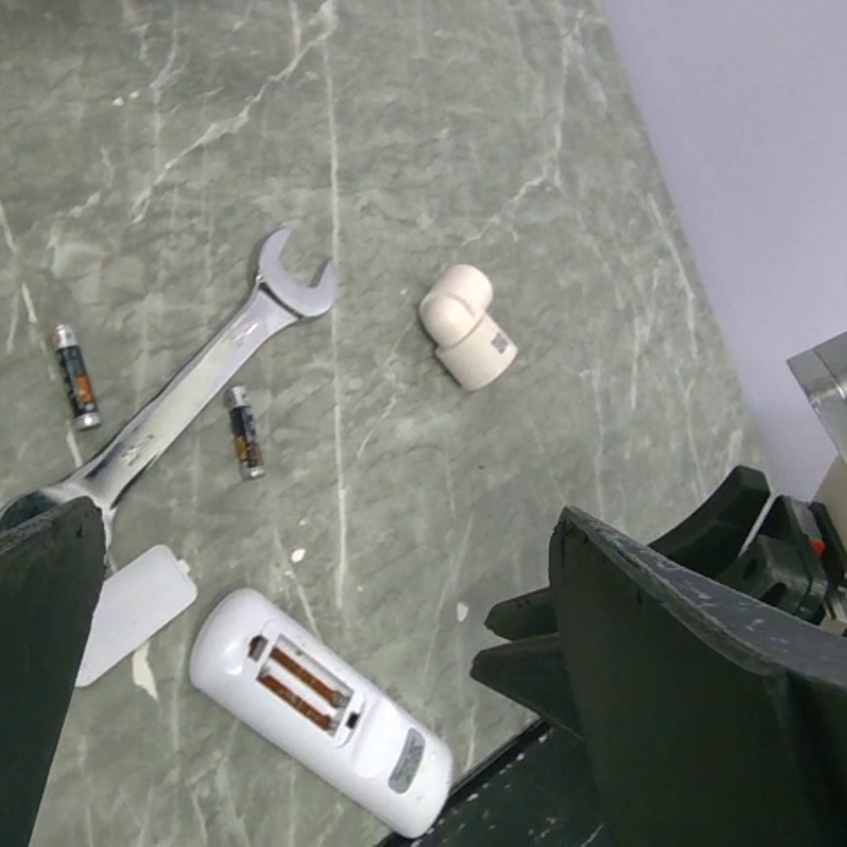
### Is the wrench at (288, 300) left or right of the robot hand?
left

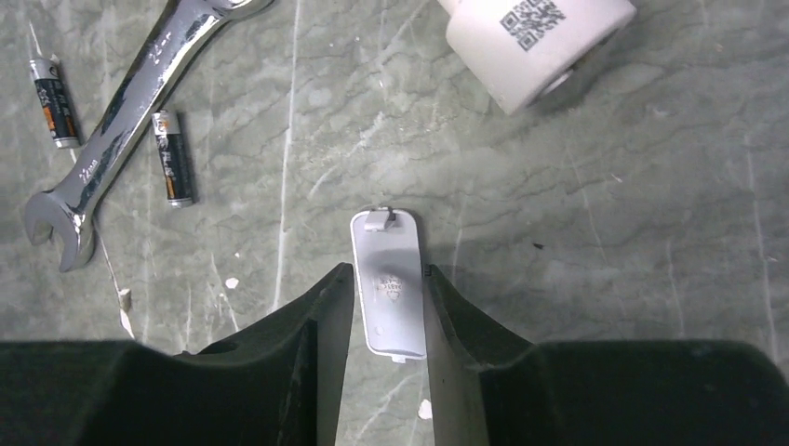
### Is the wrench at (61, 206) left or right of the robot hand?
left

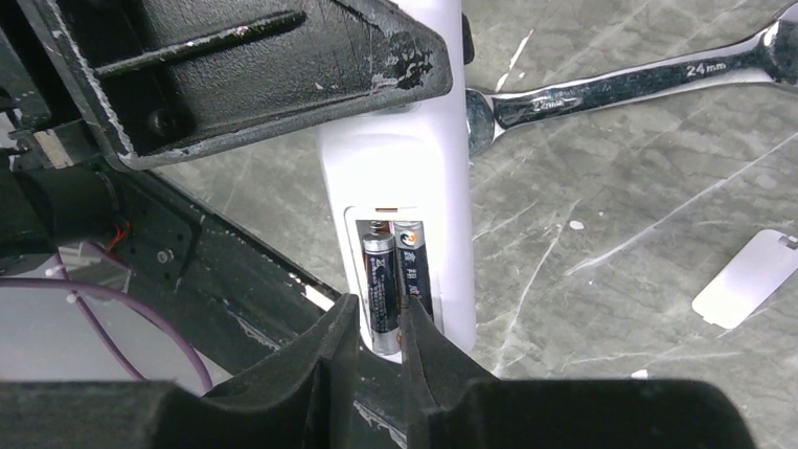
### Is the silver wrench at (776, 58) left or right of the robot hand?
right

